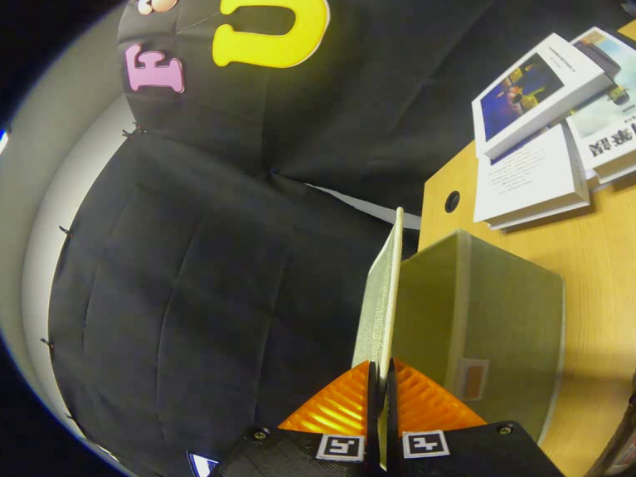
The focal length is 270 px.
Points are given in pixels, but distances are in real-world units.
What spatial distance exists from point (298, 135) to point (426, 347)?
0.778m

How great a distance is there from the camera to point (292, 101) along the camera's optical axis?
0.664 meters

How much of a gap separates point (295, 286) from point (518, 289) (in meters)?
0.741

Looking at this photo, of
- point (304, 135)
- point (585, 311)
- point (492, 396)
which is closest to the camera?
point (492, 396)

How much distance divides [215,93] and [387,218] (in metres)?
0.812

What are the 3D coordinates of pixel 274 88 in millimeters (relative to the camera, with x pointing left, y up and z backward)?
(144, 463, -634)

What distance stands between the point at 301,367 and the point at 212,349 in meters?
0.299

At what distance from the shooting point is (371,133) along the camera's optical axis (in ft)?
2.247

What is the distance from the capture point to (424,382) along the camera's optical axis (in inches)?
3.87

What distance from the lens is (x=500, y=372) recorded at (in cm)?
15.6

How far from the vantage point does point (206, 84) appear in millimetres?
684

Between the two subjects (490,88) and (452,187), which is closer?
(490,88)

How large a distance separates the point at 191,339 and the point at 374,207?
84.7 cm

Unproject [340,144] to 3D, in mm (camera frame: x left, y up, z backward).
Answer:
(-55, 320, -769)

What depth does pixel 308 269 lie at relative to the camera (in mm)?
897

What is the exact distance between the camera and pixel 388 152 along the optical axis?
2.385 feet

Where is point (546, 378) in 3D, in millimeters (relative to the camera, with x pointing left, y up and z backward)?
(-216, -163, -163)

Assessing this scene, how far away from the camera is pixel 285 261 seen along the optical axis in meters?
0.898

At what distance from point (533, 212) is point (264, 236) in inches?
31.53

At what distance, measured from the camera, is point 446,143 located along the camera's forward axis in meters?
0.610

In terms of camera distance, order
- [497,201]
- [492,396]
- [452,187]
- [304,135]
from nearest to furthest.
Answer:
[492,396] → [497,201] → [452,187] → [304,135]

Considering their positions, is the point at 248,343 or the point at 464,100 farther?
the point at 248,343

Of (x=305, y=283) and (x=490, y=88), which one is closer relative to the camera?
(x=490, y=88)
